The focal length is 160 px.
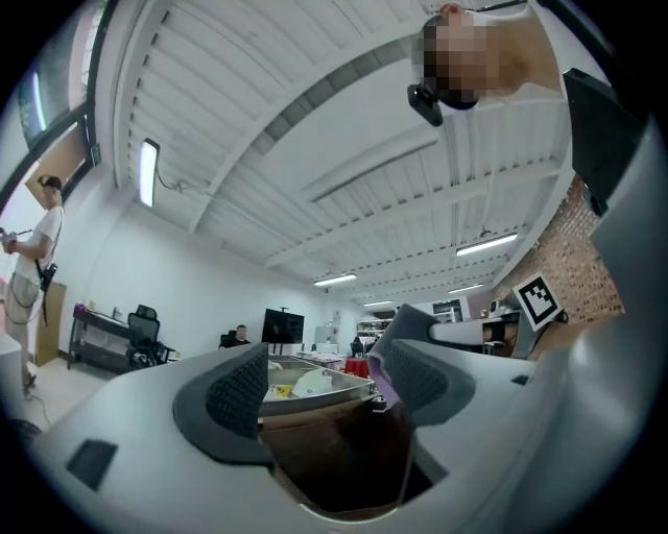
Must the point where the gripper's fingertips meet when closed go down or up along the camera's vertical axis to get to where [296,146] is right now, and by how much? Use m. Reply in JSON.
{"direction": "up", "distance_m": 1.047}

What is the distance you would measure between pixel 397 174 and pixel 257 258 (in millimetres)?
3493

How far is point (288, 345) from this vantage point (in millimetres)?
3810

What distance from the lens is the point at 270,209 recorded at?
7.476 feet

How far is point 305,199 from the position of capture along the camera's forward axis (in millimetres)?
1643

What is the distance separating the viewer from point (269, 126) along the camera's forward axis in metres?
1.185

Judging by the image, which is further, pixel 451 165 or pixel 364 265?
pixel 364 265

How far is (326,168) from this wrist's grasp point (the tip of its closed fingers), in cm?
151.4

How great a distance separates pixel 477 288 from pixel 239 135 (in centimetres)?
699.5

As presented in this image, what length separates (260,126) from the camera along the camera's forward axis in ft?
3.329

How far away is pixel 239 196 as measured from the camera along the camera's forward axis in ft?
6.572

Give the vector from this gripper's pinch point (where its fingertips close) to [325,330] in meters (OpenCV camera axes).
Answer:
(-0.232, 1.906, 4.454)

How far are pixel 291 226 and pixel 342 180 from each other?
1512 millimetres

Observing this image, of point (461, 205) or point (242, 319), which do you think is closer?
point (461, 205)

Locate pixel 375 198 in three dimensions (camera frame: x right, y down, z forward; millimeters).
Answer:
(589, -928, 2036)

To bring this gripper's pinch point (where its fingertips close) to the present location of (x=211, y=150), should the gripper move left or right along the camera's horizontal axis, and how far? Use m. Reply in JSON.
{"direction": "left", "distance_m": 1.411}

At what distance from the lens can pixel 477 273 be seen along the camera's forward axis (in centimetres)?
394.7

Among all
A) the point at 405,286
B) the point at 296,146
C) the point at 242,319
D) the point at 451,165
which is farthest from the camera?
the point at 405,286

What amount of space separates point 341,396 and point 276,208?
2429 millimetres

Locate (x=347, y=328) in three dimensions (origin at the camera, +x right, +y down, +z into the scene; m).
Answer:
(0.505, 2.180, 5.252)

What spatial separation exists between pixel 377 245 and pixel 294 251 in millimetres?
1709

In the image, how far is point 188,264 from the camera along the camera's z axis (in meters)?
2.369

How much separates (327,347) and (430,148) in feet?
14.718

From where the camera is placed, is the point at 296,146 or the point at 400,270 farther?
the point at 400,270

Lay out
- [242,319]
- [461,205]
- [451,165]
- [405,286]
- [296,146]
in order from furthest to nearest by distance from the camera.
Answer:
[405,286]
[242,319]
[461,205]
[451,165]
[296,146]

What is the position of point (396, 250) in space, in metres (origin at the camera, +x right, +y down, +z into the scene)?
(1.393, -0.327, 3.299)

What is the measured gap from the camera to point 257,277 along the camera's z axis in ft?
11.946
